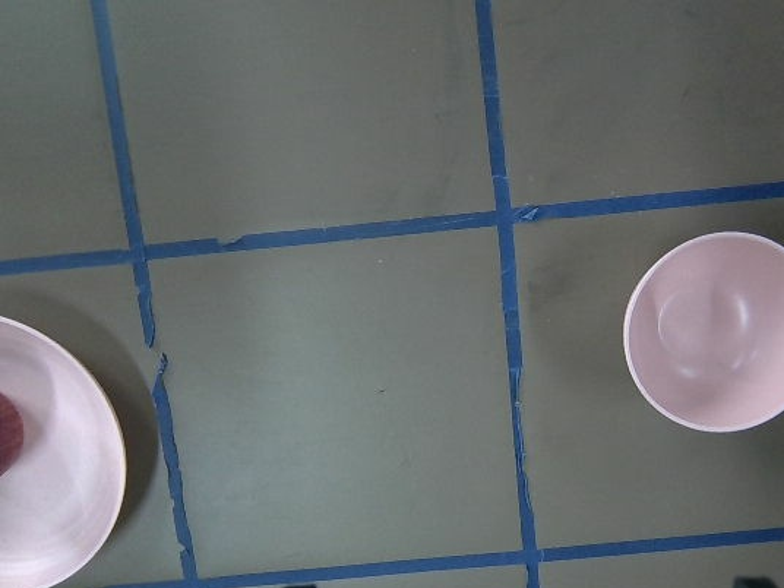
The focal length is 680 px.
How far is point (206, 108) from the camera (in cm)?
43.2
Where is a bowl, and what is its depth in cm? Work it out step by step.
Pixel: (726, 313)
Edge pixels: (724, 231), (724, 430)
Size in pixels = 430 - 231 = 199 px
Actual size ≈ 11.9 cm
Distance = focal length × actual size / size in pixels = 680 × 11.9 / 199 = 40.7 cm
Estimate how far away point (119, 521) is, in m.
0.477
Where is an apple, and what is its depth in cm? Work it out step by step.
Pixel: (10, 423)
Edge pixels: (11, 401), (11, 464)
Size in pixels = 464 - 401 = 63 px
Actual size ≈ 4.2 cm
Distance = focal length × actual size / size in pixels = 680 × 4.2 / 63 = 45.3 cm
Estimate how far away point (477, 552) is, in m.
0.481
